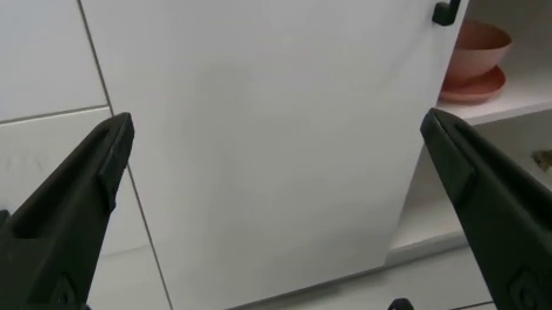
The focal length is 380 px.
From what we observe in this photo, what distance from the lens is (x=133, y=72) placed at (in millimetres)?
317

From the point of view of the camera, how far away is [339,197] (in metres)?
0.514

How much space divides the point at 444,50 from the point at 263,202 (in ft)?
0.862

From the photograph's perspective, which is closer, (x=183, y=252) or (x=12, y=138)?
(x=12, y=138)

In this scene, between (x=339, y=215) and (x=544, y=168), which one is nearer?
(x=339, y=215)

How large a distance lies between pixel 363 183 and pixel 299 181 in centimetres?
9.9

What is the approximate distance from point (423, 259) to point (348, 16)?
24.78 inches

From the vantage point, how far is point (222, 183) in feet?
1.403

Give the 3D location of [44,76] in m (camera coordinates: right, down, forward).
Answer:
(-0.187, -0.063, 0.297)

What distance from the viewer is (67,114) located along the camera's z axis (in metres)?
0.322

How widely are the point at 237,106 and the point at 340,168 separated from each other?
0.170m

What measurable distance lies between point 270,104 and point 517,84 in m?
0.458

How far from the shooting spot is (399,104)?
440 millimetres

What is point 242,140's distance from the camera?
398 mm

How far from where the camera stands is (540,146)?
0.755m

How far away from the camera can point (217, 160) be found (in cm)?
40.5

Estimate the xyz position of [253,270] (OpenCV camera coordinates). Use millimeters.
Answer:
(-33, 169, 555)

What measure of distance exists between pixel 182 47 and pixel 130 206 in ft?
0.624

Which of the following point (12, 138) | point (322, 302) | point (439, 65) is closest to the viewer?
point (12, 138)

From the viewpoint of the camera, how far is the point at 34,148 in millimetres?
333

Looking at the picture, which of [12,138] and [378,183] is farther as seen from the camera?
[378,183]

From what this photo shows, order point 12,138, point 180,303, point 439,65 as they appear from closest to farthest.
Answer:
1. point 12,138
2. point 439,65
3. point 180,303

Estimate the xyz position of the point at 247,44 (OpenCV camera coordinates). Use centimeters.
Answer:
(-2.5, -9.6, 33.3)
